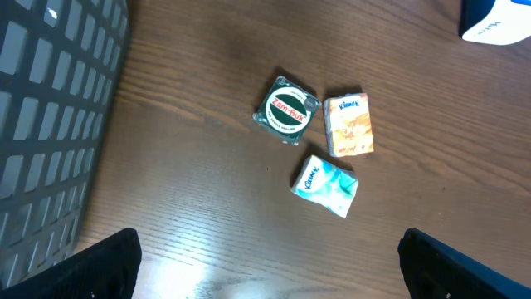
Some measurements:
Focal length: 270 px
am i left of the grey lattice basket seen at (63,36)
No
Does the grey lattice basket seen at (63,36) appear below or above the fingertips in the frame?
In the frame, the grey lattice basket seen at (63,36) is above the fingertips.
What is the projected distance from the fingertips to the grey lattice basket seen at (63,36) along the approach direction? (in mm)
Along where the gripper points, the separation between its tips and the grey lattice basket seen at (63,36) is 120 mm.
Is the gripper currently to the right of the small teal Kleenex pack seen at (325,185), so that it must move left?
No
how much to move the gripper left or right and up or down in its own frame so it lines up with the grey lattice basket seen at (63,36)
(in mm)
The alignment correction needed for the grey lattice basket seen at (63,36) in gripper coordinates is 134 mm to the left and 62 mm up.
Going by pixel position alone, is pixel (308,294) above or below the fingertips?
Pixel (308,294) appears below the fingertips in the image.
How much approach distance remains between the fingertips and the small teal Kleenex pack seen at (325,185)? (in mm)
The axial distance from the jaws to the small teal Kleenex pack seen at (325,185) is 200 mm.
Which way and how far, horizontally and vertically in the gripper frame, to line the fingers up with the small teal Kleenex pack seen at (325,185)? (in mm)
Aligning the claw with the small teal Kleenex pack seen at (325,185) in the tool frame takes 70 mm to the right and 108 mm down.
